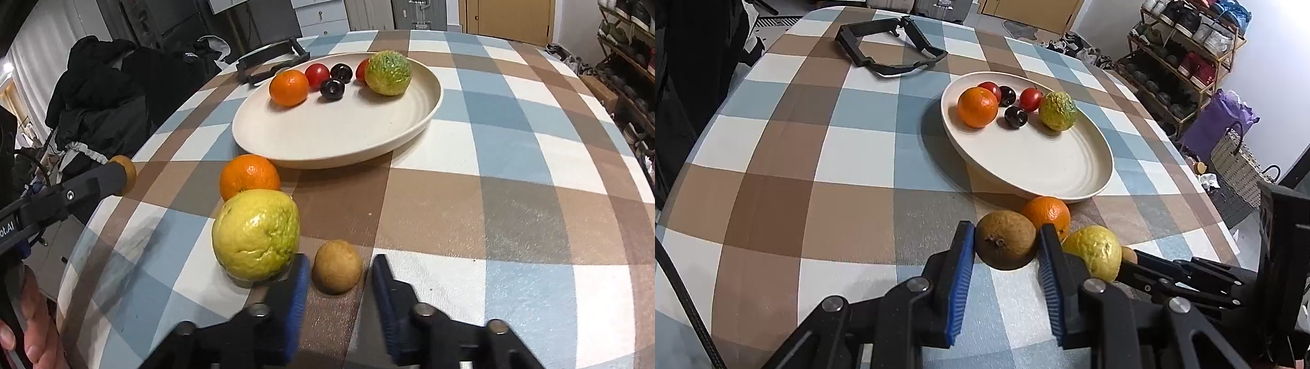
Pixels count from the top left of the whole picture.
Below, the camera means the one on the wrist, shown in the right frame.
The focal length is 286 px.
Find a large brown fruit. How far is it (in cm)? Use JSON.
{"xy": [1006, 239], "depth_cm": 11.7}
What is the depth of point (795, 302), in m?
0.14
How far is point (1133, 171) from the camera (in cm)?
42.2
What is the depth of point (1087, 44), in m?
2.63
